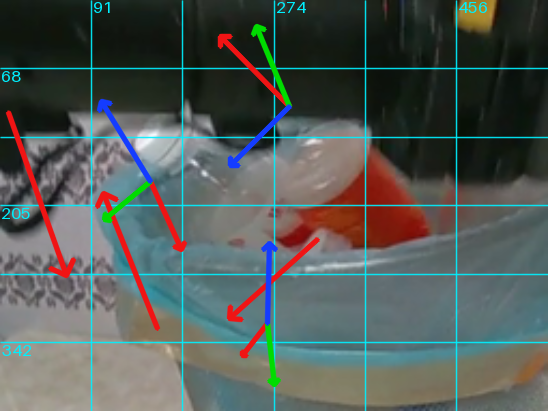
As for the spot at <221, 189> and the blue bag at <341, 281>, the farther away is the spot at <221, 189>.
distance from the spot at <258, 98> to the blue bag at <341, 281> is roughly 11.9 cm
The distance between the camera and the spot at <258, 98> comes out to 20.4 cm.
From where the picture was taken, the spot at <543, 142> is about 20.1 cm away.
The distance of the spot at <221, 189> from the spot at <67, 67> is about 27.6 cm.
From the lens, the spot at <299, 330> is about 31.3 cm away.
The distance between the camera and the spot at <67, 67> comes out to 18.7 cm.
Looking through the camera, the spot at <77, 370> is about 83.9 cm away.
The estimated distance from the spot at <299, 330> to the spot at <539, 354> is 12.6 cm.
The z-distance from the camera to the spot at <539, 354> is 34.3 cm.
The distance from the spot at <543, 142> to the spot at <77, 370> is 73.1 cm.
